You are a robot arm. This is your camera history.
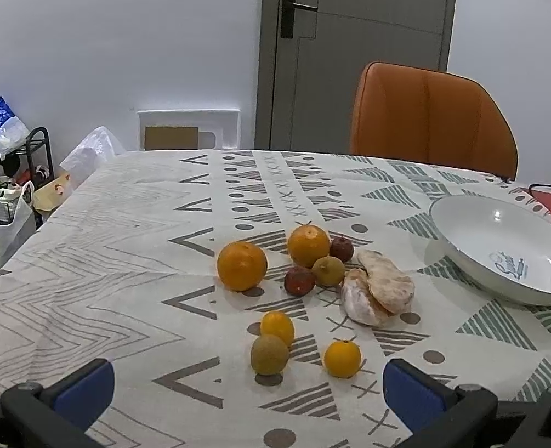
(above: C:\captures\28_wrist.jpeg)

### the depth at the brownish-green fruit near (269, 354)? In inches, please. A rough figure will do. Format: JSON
{"value_in": 10}

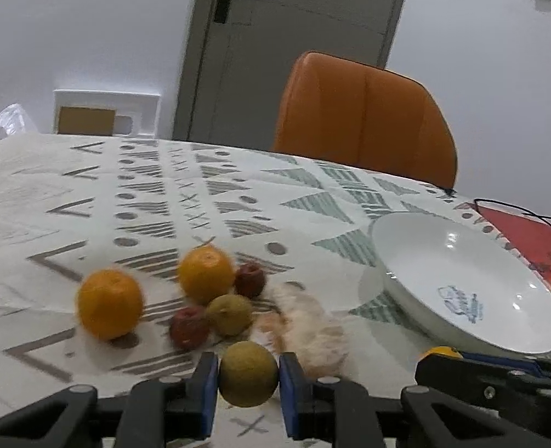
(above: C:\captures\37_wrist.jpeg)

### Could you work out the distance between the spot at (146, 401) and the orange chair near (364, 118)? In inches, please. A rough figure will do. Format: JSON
{"value_in": 35}

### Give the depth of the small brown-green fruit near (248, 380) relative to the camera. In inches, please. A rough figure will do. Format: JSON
{"value_in": 5}

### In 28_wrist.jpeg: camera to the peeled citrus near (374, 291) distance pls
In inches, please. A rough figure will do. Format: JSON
{"value_in": 12}

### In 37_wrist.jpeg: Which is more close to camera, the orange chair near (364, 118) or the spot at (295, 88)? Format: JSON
{"value": "spot at (295, 88)"}

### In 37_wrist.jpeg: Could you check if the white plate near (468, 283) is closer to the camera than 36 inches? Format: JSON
{"value": true}

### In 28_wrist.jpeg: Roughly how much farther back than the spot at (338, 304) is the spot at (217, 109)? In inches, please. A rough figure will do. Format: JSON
{"value_in": 57}

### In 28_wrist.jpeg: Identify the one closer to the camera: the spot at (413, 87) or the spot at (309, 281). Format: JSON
{"value": "spot at (309, 281)"}

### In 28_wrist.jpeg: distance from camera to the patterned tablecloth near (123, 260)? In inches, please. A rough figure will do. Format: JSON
{"value_in": 14}

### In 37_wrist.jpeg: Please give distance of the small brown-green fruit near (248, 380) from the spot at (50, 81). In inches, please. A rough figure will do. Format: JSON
{"value_in": 68}

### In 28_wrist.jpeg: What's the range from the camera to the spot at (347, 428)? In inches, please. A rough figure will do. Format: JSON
{"value_in": 9}

